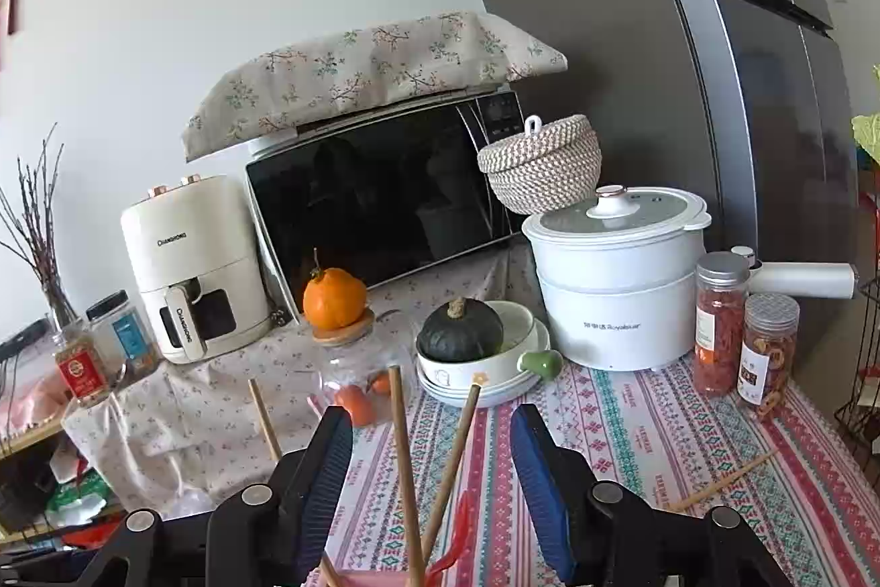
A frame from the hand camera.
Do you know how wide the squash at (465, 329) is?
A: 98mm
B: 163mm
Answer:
A
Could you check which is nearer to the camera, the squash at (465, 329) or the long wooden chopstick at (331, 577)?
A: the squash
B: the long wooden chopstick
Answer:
B
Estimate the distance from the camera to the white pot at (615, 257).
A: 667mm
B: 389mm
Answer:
B
